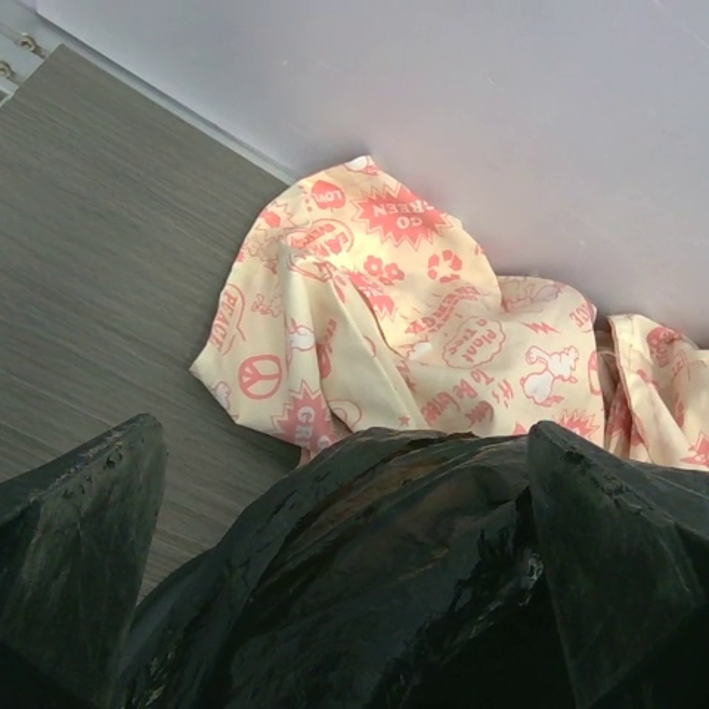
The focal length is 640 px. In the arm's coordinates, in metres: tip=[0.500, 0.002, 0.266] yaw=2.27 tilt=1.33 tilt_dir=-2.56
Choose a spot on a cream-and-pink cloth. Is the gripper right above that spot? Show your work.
Cream-and-pink cloth: at (374, 333)
Going straight down, the gripper lands at: (155, 556)
Error right in the picture ≈ 0.105 m
Error up in the picture ≈ 0.133 m
Picture right, in the arm's axes = (cos(yaw), sin(yaw)) = (cos(2.27), sin(2.27)) = (-0.644, 0.765)
Picture up, in the arm's axes = (-sin(yaw), cos(yaw)) = (-0.765, -0.644)
Move = error right * picture right + error up * picture up = 0.105 * (-0.644, 0.765) + 0.133 * (-0.765, -0.644) = (-0.169, -0.005) m
Goal = tip + move = (0.500, 0.002) + (-0.169, -0.005) = (0.331, -0.003) m
Length of the move = sqrt((-0.169)^2 + (-0.005)^2) = 0.169 m
Lined up (within 0.02 m)? 0.169 >= 0.02, so no
